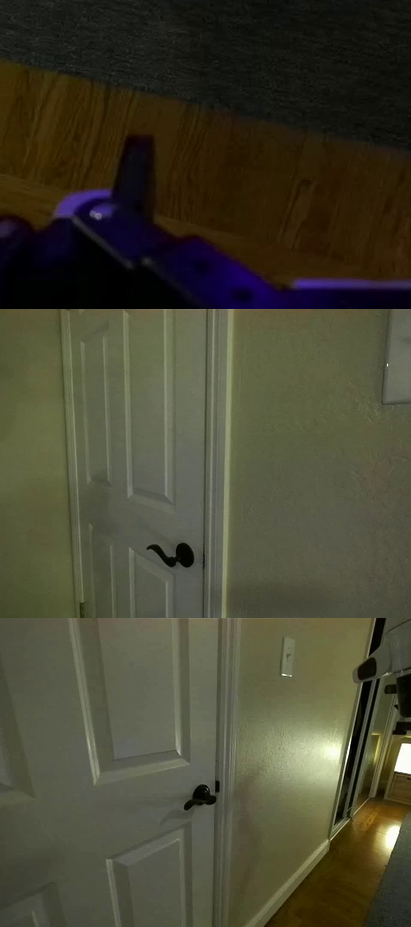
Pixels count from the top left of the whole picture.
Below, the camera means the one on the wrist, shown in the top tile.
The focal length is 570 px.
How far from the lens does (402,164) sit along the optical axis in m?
1.237

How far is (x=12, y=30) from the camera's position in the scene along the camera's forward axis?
1200 millimetres

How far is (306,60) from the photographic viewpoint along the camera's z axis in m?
1.198

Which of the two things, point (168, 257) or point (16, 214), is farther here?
point (16, 214)

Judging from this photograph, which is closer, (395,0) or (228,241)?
(395,0)

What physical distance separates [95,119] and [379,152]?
2.014 ft

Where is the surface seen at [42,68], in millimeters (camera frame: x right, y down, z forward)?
(-347, -183, 1215)

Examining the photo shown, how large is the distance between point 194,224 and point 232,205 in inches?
3.69

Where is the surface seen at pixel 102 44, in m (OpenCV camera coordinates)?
(-0.217, -0.233, 1.202)

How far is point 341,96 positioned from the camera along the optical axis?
121.1cm

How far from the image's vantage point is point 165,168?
1251 millimetres

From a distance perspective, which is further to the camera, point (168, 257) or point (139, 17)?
point (139, 17)

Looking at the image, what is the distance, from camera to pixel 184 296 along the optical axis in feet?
0.284

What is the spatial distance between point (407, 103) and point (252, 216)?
0.408 m

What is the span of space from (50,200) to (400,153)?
76.4 cm

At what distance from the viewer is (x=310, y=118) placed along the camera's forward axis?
4.009 ft

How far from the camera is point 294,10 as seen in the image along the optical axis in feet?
3.864

